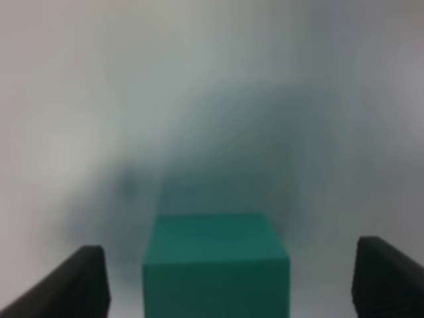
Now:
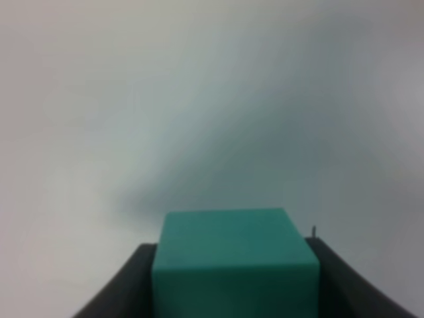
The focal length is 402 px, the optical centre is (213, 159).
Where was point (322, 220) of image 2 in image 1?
[284, 229]
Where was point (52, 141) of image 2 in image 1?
out of view
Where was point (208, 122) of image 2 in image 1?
[139, 103]
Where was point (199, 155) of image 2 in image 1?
[127, 146]
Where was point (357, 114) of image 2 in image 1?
[331, 98]
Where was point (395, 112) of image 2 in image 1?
[379, 96]
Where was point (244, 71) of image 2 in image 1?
[187, 36]
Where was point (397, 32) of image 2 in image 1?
out of view
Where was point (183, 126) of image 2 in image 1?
[106, 108]
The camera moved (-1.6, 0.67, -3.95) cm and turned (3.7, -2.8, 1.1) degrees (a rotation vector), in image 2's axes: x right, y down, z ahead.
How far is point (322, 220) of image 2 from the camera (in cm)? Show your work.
Match in image 1: (284, 229)
Lens distortion: small
Without the rotation = (284, 229) rotated by (-3.7, 2.8, -1.1) degrees = (307, 255)
Parallax in y = 255 - 220 = 35 px
Pixels from centre = 255 - 159 = 96 px
Depth = (focal length * move down - pixels from centre * move ahead) / parallax = (402 * 0.67 - 96 * (-3.95)) / 35 = (269.34 - (-379.2)) / 35 = 648.54 / 35 = 18.5 cm
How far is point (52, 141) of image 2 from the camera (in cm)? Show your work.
Match in image 1: out of view, so can't triangulate
Depth by eye: about 17.6 cm
